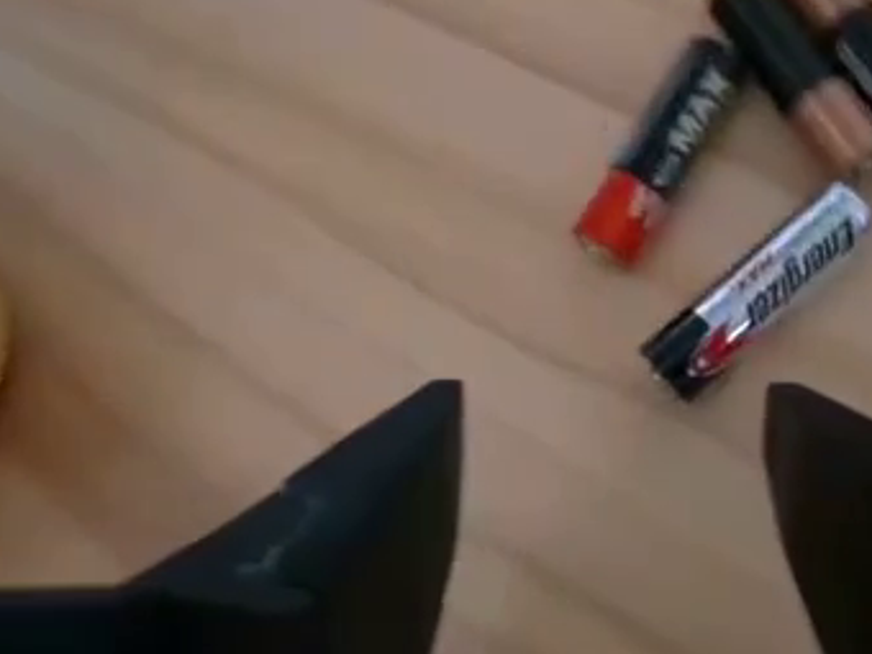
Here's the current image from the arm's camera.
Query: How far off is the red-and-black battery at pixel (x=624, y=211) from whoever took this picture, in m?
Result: About 0.164m.
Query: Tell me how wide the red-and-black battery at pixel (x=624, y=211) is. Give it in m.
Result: Looks like 0.013m.
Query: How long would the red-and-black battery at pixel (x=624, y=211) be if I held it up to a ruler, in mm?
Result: Estimated 50mm.
